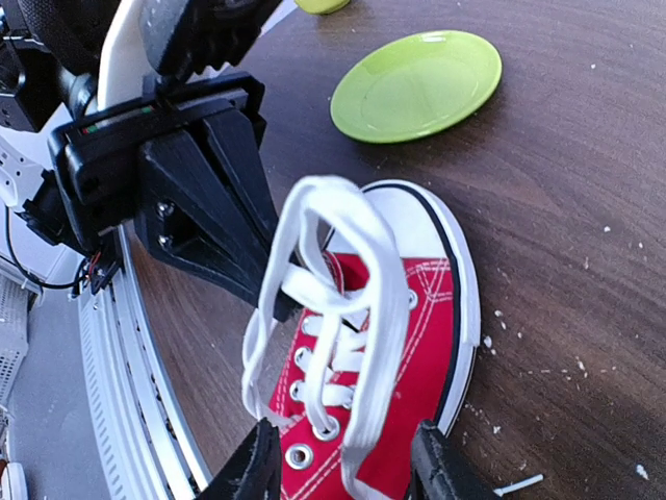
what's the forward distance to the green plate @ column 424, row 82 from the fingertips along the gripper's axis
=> about 0.243 m
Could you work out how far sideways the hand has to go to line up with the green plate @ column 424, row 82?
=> right 0.070 m
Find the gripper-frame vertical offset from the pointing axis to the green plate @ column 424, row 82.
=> up 0.106 m
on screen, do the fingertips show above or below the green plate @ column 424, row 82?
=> below
